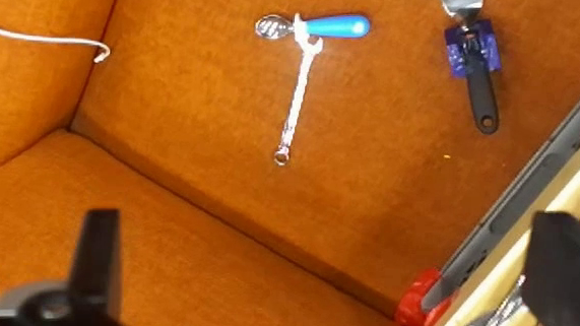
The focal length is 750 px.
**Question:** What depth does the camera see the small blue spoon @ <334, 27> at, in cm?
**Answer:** 88.3 cm.

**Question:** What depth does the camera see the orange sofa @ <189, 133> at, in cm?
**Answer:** 99.5 cm.

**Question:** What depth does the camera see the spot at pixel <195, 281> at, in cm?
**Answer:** 91.4 cm.

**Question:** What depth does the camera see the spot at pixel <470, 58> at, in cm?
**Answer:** 83.0 cm.

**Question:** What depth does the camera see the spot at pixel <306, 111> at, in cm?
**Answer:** 94.7 cm.

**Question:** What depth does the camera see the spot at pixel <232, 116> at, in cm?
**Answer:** 97.2 cm.

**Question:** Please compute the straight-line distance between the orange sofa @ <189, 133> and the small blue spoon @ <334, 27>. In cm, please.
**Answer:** 24.8 cm.

